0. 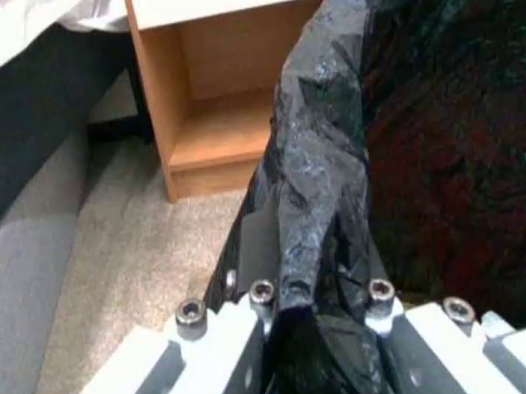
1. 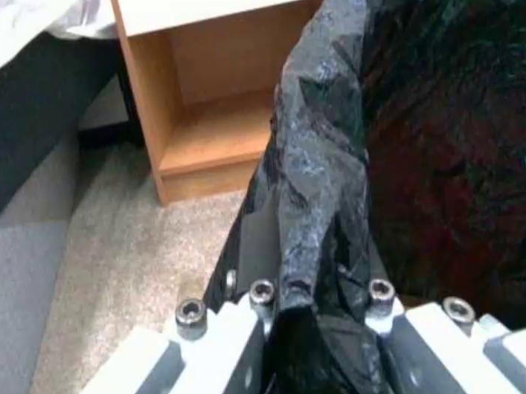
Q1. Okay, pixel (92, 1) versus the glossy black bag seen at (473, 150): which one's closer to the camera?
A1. The glossy black bag seen at (473, 150).

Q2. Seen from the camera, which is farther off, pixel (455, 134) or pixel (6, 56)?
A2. Pixel (6, 56).

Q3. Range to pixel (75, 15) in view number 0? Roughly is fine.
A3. Approx. 574 mm.

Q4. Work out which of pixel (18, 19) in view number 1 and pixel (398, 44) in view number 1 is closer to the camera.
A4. Pixel (398, 44) in view number 1.

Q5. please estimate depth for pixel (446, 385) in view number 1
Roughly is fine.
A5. Approx. 71 mm.

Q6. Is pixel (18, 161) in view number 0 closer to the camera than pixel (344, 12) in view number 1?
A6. No.

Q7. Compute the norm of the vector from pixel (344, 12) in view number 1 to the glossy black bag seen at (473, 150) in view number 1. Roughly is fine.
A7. Approx. 113 mm.

